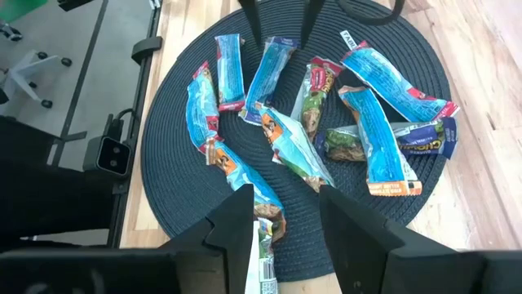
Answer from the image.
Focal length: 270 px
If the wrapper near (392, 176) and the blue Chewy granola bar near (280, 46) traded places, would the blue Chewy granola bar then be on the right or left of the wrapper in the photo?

Right

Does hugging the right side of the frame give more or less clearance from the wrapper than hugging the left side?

Less

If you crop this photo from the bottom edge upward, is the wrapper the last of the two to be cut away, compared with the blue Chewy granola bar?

No

